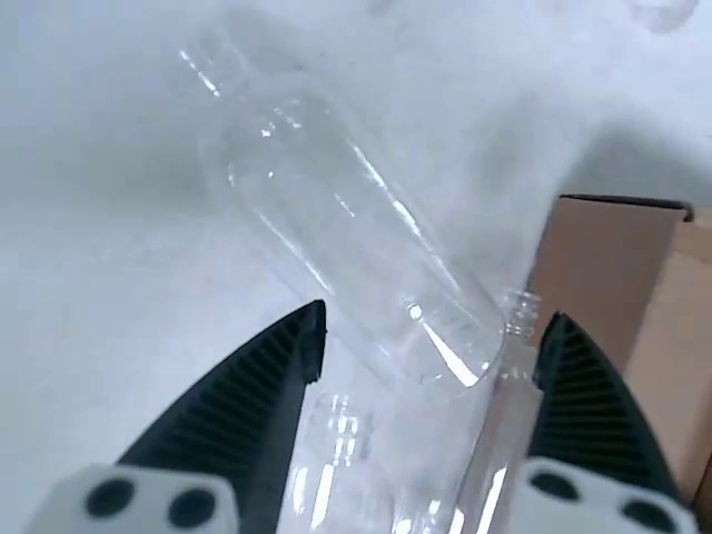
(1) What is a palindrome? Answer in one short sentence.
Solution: A palindrome is a word or phrase that reads the same forwards and backwards.
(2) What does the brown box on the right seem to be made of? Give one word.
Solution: Cardboard
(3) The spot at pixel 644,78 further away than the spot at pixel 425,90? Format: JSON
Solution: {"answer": true}
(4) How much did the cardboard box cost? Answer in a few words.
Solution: Can't tell from the photo.
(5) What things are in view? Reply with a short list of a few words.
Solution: Clear bottles, brown box, gripper fingers, pale surface.
